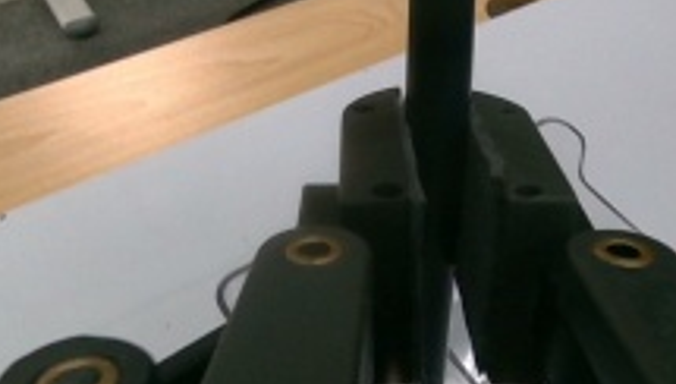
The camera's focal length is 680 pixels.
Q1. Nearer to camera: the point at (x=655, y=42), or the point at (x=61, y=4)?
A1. The point at (x=655, y=42).

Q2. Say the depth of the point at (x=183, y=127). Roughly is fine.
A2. ~0.39m.

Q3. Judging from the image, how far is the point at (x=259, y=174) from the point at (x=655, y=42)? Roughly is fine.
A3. ~0.27m.

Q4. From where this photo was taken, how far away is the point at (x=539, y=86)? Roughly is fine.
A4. ~0.40m.

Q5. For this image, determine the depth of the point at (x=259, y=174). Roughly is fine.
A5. ~0.34m.

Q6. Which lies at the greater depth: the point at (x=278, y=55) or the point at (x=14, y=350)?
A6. The point at (x=278, y=55).

